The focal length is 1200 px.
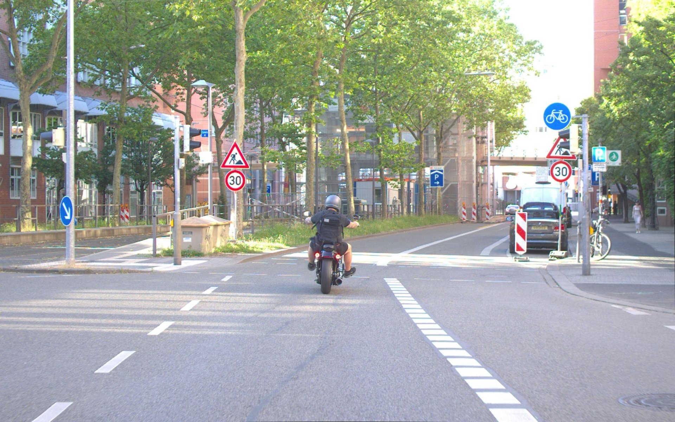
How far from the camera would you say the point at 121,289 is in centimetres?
1917

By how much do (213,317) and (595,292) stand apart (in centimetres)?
803

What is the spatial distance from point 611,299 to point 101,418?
1252 cm

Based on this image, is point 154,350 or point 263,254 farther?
point 263,254

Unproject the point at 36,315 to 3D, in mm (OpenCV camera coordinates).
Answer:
(-3722, 1347, 14977)

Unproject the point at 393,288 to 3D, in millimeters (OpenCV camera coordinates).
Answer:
(1005, 1398, 20847)

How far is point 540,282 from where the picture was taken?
23.1m

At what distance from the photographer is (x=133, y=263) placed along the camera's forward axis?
2692cm

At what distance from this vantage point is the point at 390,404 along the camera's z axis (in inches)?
337

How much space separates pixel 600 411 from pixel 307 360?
132 inches

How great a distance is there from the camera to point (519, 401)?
8717 millimetres

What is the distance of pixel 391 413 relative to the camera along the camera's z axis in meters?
8.27

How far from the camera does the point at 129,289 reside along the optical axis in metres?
19.2

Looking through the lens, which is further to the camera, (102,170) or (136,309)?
(102,170)

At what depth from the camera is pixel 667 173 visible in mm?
63534

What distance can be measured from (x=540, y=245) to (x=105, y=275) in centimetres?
1718

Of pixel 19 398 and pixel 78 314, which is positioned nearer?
pixel 19 398

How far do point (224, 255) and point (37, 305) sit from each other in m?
13.4

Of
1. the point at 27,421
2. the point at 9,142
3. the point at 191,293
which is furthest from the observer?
the point at 9,142

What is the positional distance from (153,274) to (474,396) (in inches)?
583

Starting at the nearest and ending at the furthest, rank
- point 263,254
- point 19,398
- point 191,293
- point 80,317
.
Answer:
1. point 19,398
2. point 80,317
3. point 191,293
4. point 263,254

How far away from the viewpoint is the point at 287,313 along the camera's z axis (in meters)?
15.8

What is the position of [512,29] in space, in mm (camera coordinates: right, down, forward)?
(11600, -11475, 78673)
